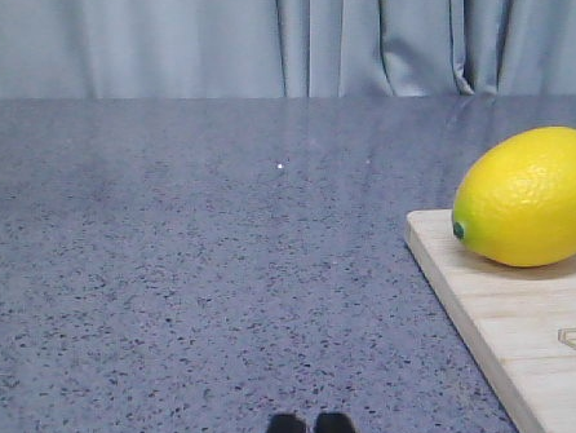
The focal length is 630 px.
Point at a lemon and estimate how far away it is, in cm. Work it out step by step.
Location: (539, 195)
Endpoints: (537, 128), (537, 266)
Apparent size = 266 − 128 = 138 px
Actual size ≈ 6.8 cm
Distance = focal length × actual size ÷ apparent size = 630 × 6.8 ÷ 138 = 31.0 cm
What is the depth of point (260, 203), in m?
0.439
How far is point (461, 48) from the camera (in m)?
0.666
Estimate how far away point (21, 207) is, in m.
0.425
